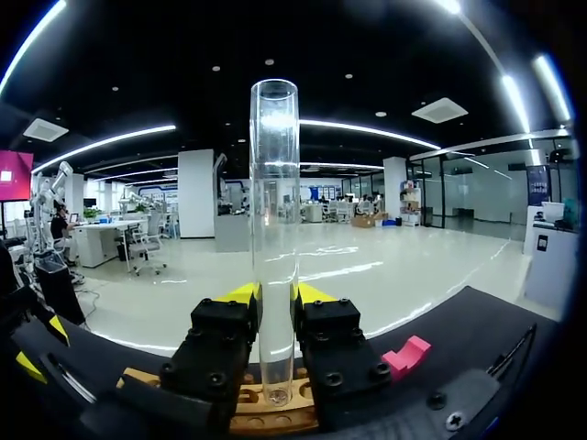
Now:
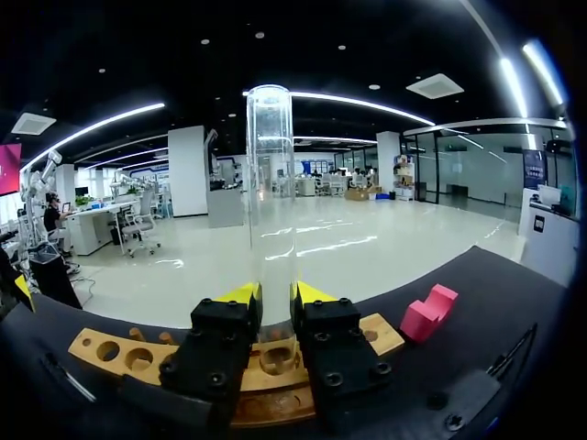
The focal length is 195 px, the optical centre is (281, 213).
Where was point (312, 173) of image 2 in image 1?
[319, 199]
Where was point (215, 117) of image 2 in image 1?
[225, 142]
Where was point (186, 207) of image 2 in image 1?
[193, 229]
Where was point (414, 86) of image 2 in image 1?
[419, 112]
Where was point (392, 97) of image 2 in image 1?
[398, 123]
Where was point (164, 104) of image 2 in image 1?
[175, 126]
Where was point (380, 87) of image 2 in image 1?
[386, 114]
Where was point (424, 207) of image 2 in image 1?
[430, 232]
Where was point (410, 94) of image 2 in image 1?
[416, 120]
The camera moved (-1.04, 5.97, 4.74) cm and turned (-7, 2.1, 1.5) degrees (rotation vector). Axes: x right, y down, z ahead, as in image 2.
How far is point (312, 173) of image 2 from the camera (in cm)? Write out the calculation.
Same point in image 1: (319, 199)
Lens distortion: small
With the camera's turn undone = (319, 199) rotated by (7, -2.1, -1.5) degrees = (311, 174)
Parallax in x = 311 - 312 = -1 px, too small to triangulate
Depth: about 583.0 cm
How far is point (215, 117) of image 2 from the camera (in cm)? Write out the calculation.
Same point in image 1: (225, 142)
Lens distortion: too large to triangulate
Depth: about 415.3 cm
